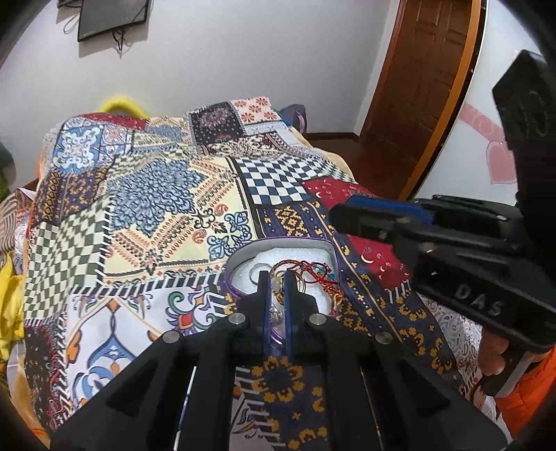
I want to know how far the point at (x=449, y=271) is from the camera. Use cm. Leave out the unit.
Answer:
5.2
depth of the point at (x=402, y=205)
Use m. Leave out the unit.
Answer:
0.112
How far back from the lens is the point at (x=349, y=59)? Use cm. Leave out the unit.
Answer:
131.9
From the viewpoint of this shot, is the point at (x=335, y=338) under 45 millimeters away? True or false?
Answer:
false
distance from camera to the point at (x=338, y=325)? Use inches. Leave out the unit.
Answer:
2.9
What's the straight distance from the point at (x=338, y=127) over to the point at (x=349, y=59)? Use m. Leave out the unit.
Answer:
0.700
